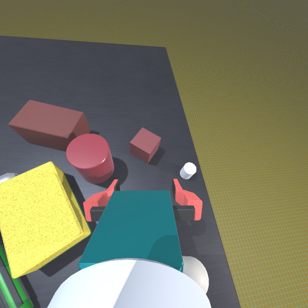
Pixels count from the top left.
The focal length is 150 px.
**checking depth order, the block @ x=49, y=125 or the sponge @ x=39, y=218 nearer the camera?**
sponge

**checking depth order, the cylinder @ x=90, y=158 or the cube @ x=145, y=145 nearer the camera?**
cylinder

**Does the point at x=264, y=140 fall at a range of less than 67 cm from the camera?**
No.

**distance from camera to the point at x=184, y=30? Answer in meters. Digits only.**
1.997

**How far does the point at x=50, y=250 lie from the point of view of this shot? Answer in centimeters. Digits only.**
13.4

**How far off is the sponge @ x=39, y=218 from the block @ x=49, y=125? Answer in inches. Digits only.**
4.4

